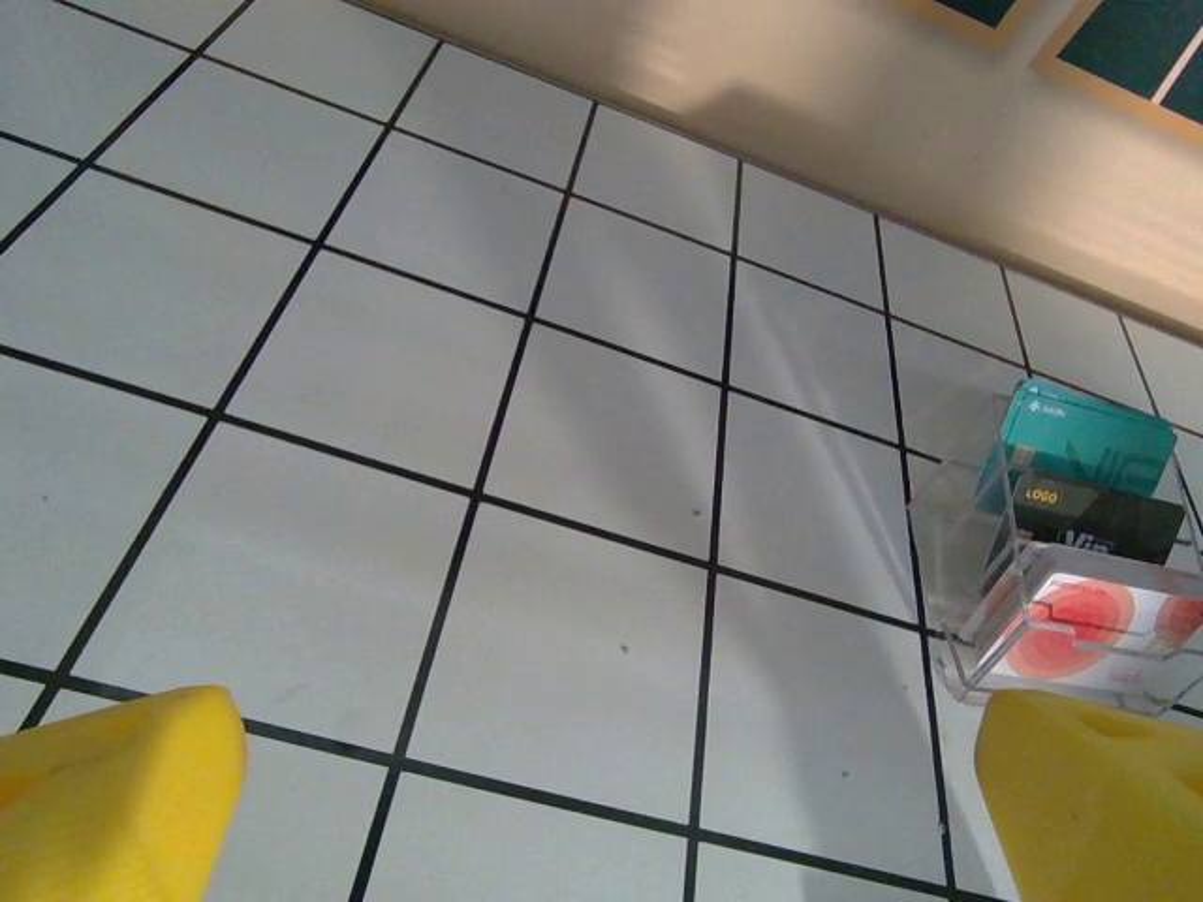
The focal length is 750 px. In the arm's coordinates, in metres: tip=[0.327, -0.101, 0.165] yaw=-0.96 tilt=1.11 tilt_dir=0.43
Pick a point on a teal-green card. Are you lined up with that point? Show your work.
Teal-green card: at (1081, 433)
Spot straight below the gripper: (423, 869)
Gap right in the picture ~ 0.251 m
Gap up in the picture ~ 0.170 m
Picture right, in the arm's axes = (cos(yaw), sin(yaw)) = (cos(-0.96), sin(-0.96)) = (0.574, -0.819)
Picture up, in the arm's axes = (-sin(yaw), cos(yaw)) = (0.819, 0.574)
Move = gap right * picture right + gap up * picture up = 0.251 * (0.574, -0.819) + 0.170 * (0.819, 0.574) = (0.283, -0.108) m
New position = tip + move = (0.327, -0.101) + (0.283, -0.108) = (0.610, -0.209) m
Distance to move = sqrt(0.283**2 + (-0.108)**2) = 0.303 m
Lined up (within 0.02 m)? 0.303 >= 0.02, so no
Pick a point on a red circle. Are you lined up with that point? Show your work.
Red circle: at (1091, 630)
Spot straight below the gripper: (423, 869)
Gap right in the picture ~ 0.252 m
Gap up in the picture ~ 0.092 m
Picture right, in the arm's axes = (cos(yaw), sin(yaw)) = (cos(-0.96), sin(-0.96)) = (0.574, -0.819)
Picture up, in the arm's axes = (-sin(yaw), cos(yaw)) = (0.819, 0.574)
Move = gap right * picture right + gap up * picture up = 0.252 * (0.574, -0.819) + 0.092 * (0.819, 0.574) = (0.220, -0.154) m
New position = tip + move = (0.327, -0.101) + (0.220, -0.154) = (0.547, -0.255) m
Distance to move = sqrt(0.220**2 + (-0.154)**2) = 0.269 m
Lined up (within 0.02 m)? 0.269 >= 0.02, so no
